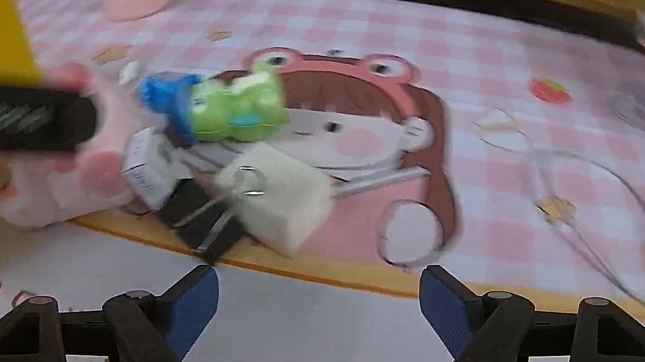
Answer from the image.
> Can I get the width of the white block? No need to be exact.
approx. 2 in
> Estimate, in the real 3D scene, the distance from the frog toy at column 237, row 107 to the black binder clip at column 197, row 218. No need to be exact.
approx. 3 in
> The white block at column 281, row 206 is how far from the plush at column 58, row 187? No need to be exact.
approx. 5 in
